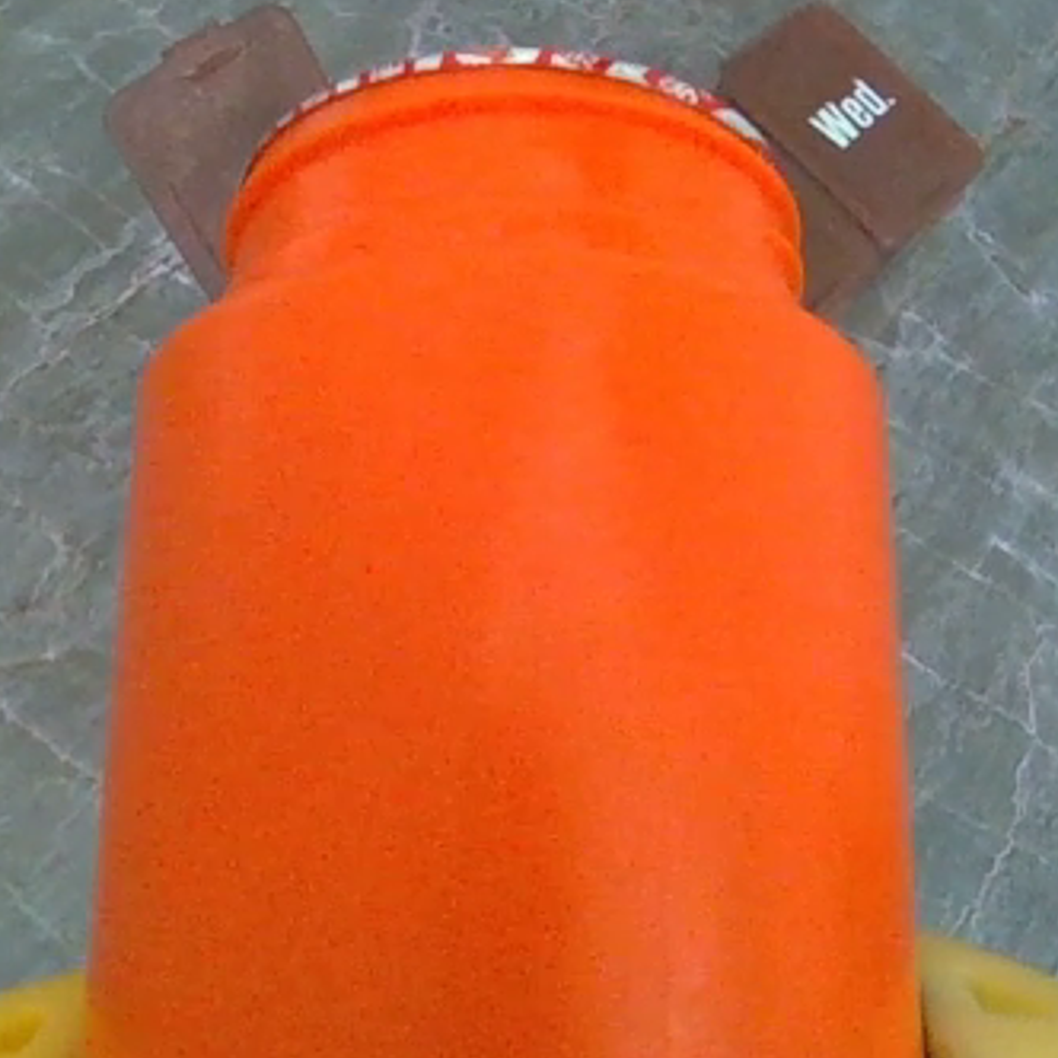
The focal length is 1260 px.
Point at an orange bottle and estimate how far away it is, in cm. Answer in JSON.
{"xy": [501, 979], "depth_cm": 5.9}
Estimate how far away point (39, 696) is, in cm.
16.2
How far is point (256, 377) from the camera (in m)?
0.07
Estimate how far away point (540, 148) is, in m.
0.07
